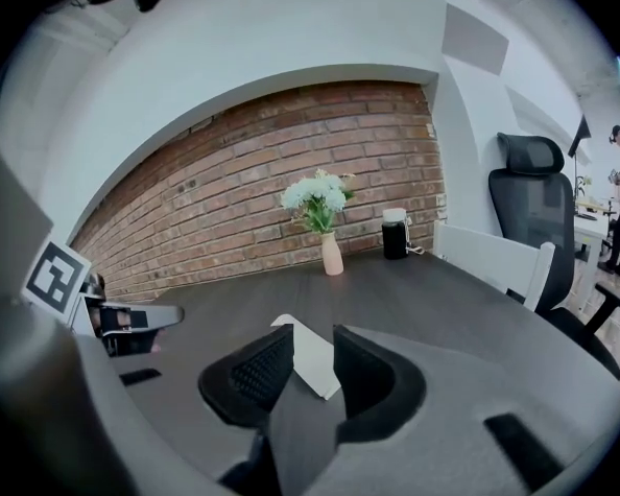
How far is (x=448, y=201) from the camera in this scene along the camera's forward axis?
52.6 centimetres

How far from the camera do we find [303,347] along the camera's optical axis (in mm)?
215

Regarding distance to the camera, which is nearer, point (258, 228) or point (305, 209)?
point (305, 209)

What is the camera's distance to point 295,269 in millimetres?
582

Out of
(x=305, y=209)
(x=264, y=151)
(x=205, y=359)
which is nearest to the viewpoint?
(x=205, y=359)

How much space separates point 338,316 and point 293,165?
0.513 m

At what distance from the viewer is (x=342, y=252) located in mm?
613

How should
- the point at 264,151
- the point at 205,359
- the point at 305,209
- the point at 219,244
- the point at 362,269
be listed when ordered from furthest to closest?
the point at 219,244
the point at 264,151
the point at 362,269
the point at 305,209
the point at 205,359

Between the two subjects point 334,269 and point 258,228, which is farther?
point 258,228

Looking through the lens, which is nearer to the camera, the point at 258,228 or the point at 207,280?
the point at 258,228

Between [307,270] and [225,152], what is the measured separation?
555mm

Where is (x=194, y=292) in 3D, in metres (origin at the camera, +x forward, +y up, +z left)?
(0.563, -0.187, 0.483)

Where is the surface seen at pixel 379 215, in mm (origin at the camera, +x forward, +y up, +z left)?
(571, 125, -267)

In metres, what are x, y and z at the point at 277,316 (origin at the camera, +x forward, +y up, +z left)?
(0.332, -0.154, 0.074)

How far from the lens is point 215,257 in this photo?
635 millimetres

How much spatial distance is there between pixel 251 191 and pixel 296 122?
31.1 centimetres

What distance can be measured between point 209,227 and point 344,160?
605 mm

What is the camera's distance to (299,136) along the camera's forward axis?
1.655ft

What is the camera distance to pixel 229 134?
0.501m

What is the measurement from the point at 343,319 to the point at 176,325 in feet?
1.541

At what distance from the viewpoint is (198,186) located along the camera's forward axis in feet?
1.827

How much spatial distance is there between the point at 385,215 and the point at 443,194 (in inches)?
14.34

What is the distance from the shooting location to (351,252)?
610 mm
